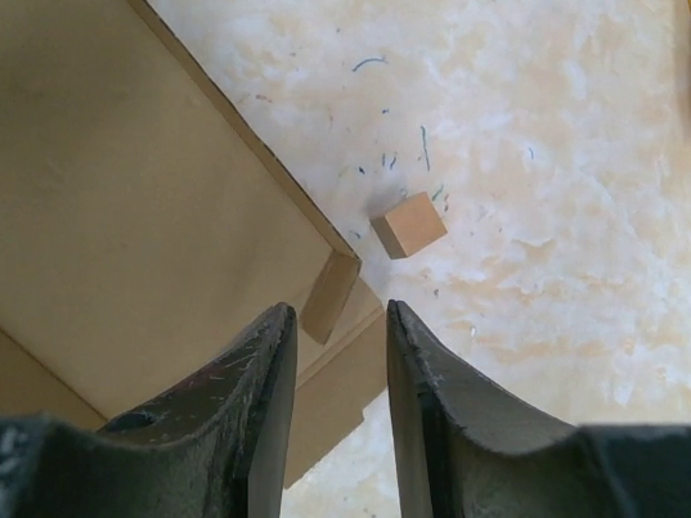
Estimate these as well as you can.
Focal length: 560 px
What's the grasp width for the tiny wooden cube? Answer in millimetres. Roughly is fine. 31
The box seen at <66, 223> — depth? Answer in millimetres. Roughly is fine. 240
